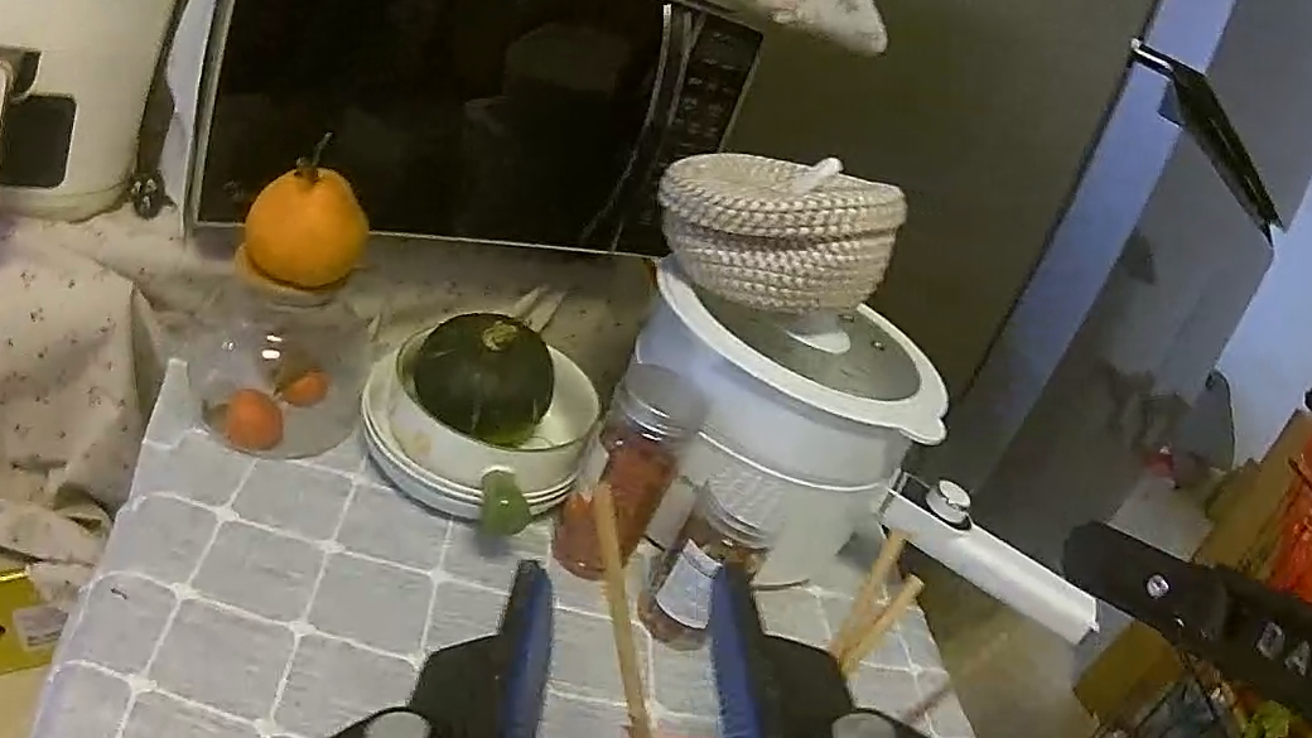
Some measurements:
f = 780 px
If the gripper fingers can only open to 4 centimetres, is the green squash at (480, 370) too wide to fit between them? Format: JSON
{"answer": true}
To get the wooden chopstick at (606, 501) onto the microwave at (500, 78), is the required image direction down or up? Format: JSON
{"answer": "up"}
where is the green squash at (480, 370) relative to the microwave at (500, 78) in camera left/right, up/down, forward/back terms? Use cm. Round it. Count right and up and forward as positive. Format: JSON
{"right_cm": 0, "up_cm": -22, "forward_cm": -3}
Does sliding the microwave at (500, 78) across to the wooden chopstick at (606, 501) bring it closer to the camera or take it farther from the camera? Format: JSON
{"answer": "closer"}
